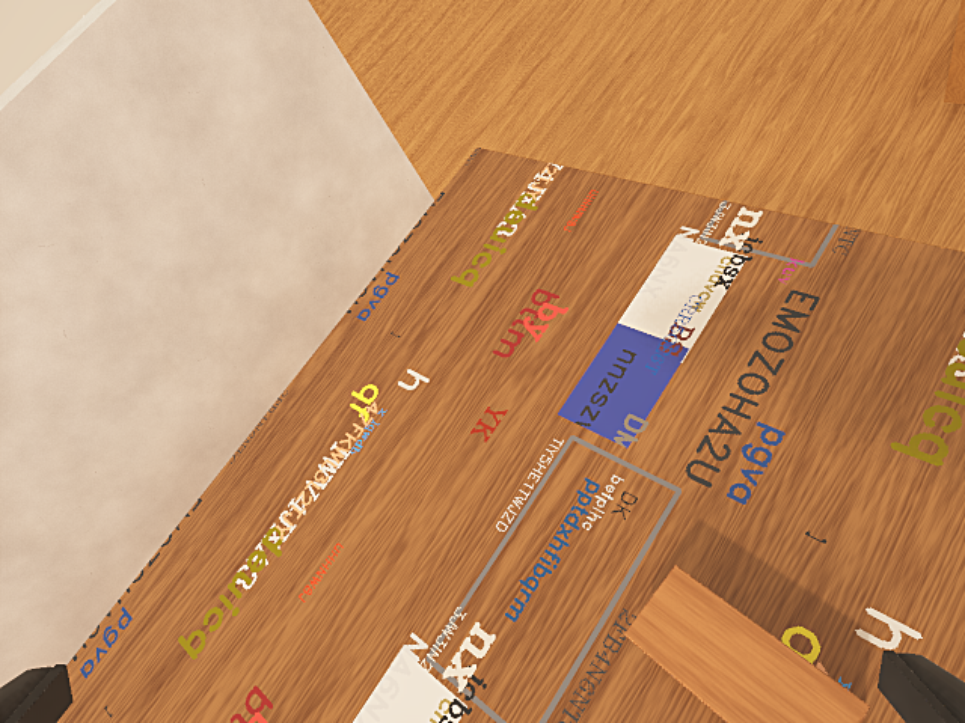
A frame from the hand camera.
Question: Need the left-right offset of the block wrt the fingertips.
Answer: right 86 mm

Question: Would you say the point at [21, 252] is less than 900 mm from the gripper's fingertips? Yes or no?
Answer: yes

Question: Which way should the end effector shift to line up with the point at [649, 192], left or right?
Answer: right

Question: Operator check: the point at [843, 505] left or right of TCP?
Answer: right

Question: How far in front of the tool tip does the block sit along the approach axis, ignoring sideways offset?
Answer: 121 mm

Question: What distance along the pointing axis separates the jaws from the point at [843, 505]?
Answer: 174 mm

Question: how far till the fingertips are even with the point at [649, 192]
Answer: 335 mm

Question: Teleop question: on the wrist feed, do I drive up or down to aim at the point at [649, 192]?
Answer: up

